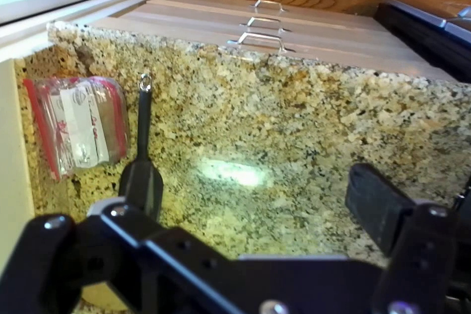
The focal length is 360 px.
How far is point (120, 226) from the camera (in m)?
0.108
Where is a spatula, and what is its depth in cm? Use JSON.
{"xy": [143, 177], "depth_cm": 14.9}
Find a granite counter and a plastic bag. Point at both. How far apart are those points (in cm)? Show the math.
Granite counter: pixel (262, 117), depth ≈ 64.7 cm
Plastic bag: pixel (81, 121), depth ≈ 64.4 cm
Difference across the image ≈ 32.1 cm
Depth difference = 64.7 - 64.4 = 0.3 cm
Total distance = √(difference across the image² + depth difference²) = √(32.1² + 0.3²) = 32.1 cm
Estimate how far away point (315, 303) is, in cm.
8.2
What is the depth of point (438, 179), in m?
0.630
